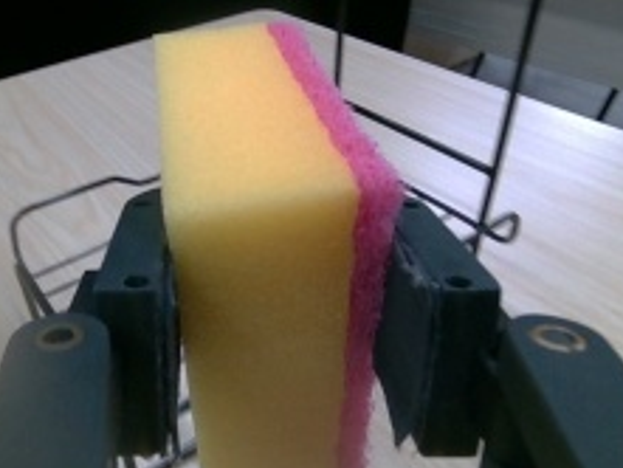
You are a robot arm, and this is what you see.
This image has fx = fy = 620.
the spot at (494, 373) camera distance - 76 mm
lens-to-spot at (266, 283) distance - 84 mm
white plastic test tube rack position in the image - not found
